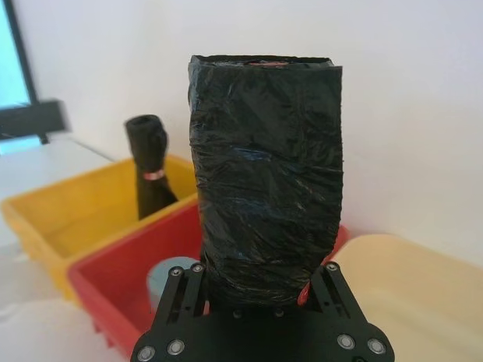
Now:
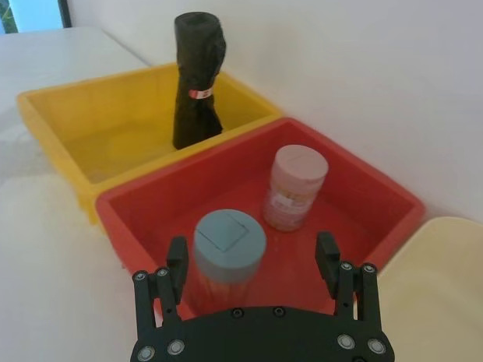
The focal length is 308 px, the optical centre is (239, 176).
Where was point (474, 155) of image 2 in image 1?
[365, 181]
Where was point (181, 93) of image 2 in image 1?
[138, 177]
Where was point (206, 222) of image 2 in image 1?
[157, 269]
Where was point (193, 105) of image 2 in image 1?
[149, 185]
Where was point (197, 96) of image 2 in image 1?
[151, 177]
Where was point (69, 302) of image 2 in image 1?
out of view
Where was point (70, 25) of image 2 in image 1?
[47, 142]
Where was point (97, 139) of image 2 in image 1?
[72, 230]
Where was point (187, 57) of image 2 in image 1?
[137, 148]
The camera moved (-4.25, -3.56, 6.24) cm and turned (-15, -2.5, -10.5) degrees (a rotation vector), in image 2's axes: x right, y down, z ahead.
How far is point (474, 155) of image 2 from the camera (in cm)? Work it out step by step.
In image 1: (365, 181)
Lens distortion: small
Corrected for the turn = (365, 181) rotated by (15, 2.5, 10.5) degrees = (388, 124)
Parallax in x = 388 - 474 = -86 px
Pixels from centre = 388 - 239 = 149 px
Depth = (focal length * move right - pixels from centre * move ahead) / parallax = (308 * (-4.25) - 149 * 6.24) / (-86) = (-1309 - 929.76) / (-86) = -2238.76 / (-86) = 26.0 cm
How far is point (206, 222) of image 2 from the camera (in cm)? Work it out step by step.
In image 1: (157, 269)
Lens distortion: small
Corrected for the turn = (157, 269) rotated by (15, 2.5, 10.5) degrees = (166, 171)
Parallax in y = 171 - 222 = -51 px
Pixels from centre = 171 - 176 = -5 px
Depth = (focal length * move down - pixels from centre * move ahead) / parallax = (308 * (-3.56) - (-5) * 6.24) / (-51) = (-1096.48 - (-31.2)) / (-51) = -1065.28 / (-51) = 20.9 cm
